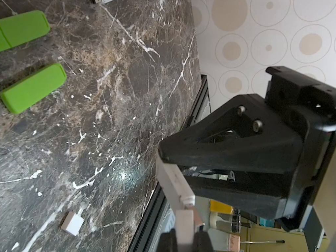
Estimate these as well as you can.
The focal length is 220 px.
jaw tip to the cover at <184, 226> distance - 0.9cm.
